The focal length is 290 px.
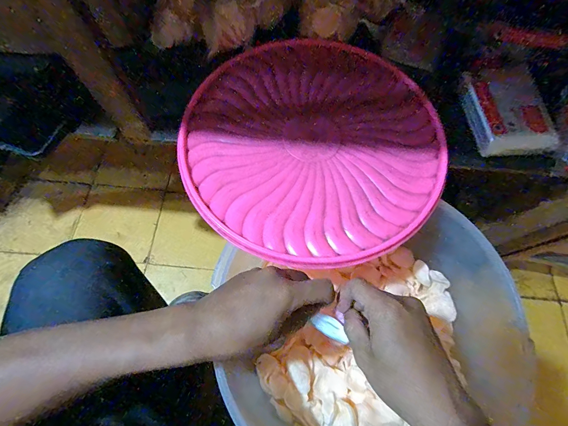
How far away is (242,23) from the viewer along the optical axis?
0.403 metres

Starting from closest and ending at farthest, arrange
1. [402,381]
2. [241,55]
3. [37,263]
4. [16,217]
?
[402,381] < [37,263] < [241,55] < [16,217]

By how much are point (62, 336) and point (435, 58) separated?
0.573 metres

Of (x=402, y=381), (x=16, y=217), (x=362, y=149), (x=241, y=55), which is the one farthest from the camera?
(x=16, y=217)

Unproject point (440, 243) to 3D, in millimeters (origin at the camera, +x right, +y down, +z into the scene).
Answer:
(234, 45, 441)

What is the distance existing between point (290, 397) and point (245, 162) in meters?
0.319

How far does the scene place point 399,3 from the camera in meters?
0.427

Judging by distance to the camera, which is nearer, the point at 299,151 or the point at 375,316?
the point at 375,316

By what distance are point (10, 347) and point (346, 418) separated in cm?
36.8

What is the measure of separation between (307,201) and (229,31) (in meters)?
0.263

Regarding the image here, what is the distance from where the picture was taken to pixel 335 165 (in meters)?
0.368

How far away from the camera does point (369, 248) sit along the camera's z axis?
0.320 metres

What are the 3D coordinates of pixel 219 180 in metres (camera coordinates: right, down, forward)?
(-0.078, -0.039, 0.358)

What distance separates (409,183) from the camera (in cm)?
35.8

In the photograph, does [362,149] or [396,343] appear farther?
[362,149]

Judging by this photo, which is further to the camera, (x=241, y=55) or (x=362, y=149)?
(x=241, y=55)

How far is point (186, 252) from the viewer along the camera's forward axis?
73.4 centimetres

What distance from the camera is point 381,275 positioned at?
0.469m

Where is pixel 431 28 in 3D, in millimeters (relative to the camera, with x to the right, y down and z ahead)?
(218, -271, 433)

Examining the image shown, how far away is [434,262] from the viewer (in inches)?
17.52

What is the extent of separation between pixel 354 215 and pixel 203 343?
0.205 meters

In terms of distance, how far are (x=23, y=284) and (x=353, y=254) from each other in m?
0.334

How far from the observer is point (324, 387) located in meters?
0.413
